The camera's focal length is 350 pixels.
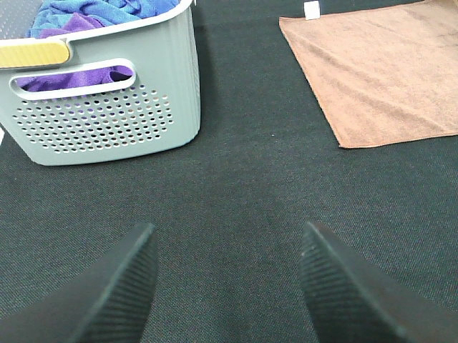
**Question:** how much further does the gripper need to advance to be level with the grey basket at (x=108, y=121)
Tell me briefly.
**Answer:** About 0.292 m along the axis.

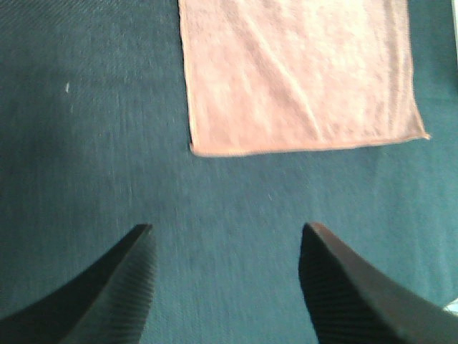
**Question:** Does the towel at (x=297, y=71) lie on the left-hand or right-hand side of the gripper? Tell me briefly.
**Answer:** Right for the towel at (x=297, y=71).

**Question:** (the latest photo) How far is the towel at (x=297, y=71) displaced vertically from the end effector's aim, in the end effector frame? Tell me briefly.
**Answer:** 0.030 m up in the tool frame.

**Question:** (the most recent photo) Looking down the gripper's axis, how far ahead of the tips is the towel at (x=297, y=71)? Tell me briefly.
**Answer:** 0.227 m ahead.

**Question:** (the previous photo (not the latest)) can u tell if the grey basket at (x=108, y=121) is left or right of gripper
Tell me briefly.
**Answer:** My answer: left.

